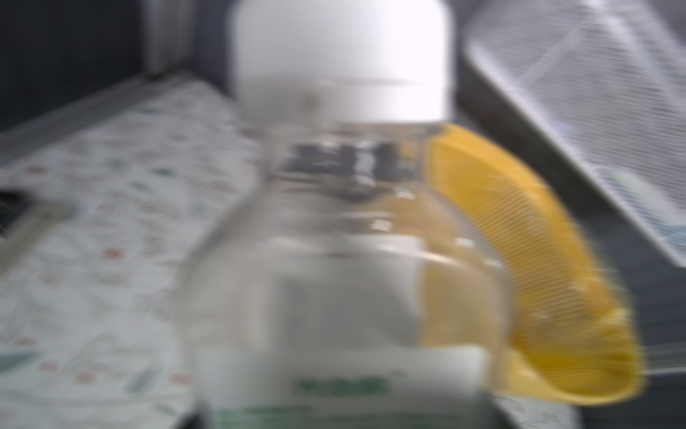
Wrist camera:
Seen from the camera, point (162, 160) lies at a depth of 429 millimeters.
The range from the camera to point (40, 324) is 282 millimeters.
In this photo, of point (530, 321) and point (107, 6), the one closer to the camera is point (530, 321).
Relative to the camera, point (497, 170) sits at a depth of 360 millimeters.
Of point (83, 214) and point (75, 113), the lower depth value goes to point (83, 214).
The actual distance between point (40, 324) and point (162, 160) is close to 239 millimeters.
